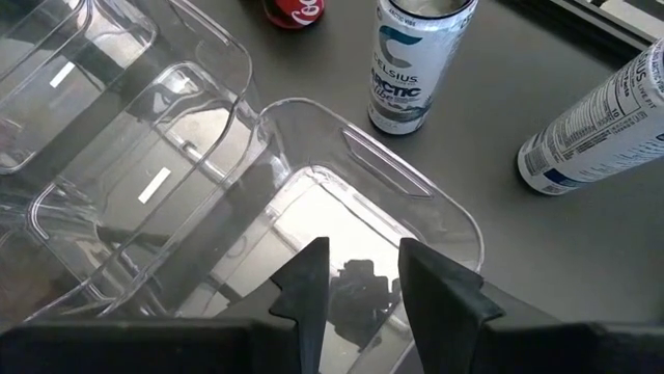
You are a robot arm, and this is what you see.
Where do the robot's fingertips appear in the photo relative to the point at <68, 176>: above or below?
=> below
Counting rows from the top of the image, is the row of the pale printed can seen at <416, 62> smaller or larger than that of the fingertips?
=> smaller
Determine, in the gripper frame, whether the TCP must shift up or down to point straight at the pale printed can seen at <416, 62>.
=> up
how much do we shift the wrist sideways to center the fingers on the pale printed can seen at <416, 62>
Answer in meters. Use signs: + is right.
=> +0.042
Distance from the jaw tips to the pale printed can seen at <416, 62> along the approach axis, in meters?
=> 0.129
